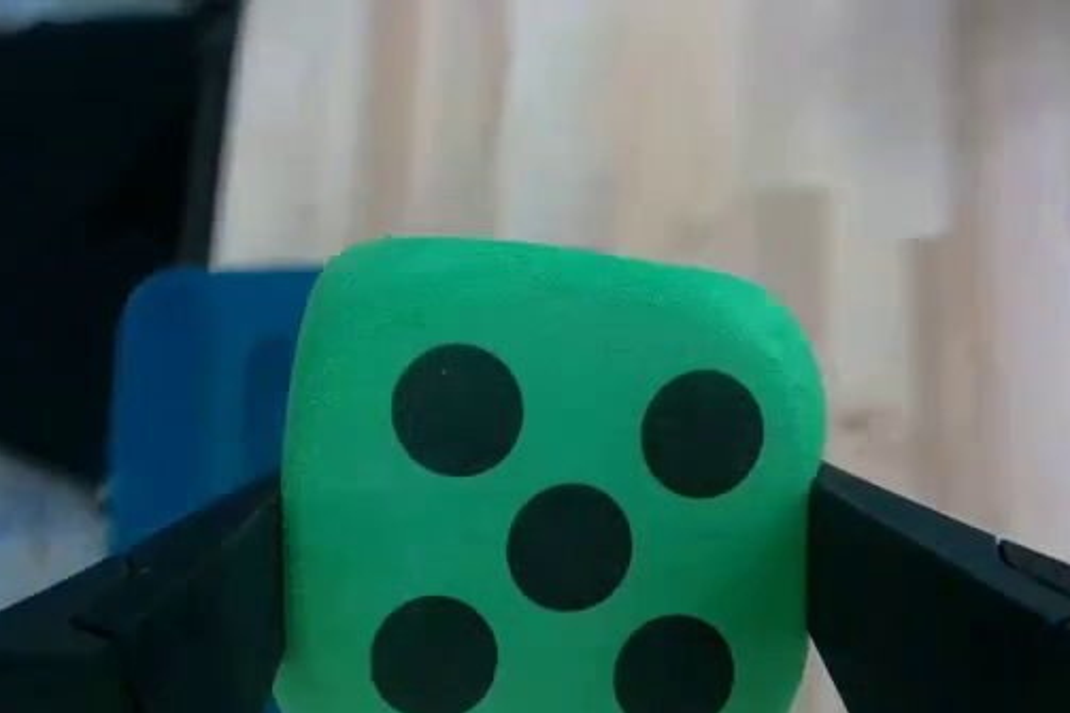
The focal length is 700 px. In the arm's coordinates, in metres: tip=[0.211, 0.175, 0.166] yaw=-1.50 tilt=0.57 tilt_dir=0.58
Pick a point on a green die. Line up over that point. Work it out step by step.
Green die: at (558, 416)
Going straight down, the gripper lands at: (557, 497)
Offset right in the picture ≈ 0.004 m
Offset up in the picture ≈ 0.012 m
Picture right, in the arm's axes = (cos(yaw), sin(yaw)) = (cos(-1.50), sin(-1.50)) = (0.071, -0.997)
Picture up, in the arm's axes = (-sin(yaw), cos(yaw)) = (0.997, 0.071)
Move = offset right × picture right + offset up × picture up = 0.004 × (0.071, -0.997) + 0.012 × (0.997, 0.071) = (0.012, -0.003) m
New position = tip + move = (0.211, 0.175) + (0.012, -0.003) = (0.223, 0.172) m
Distance to move = √(0.012² + (-0.003)²) = 0.012 m
Lined up before moving (within 0.02 m)? 0.012 < 0.02, so yes
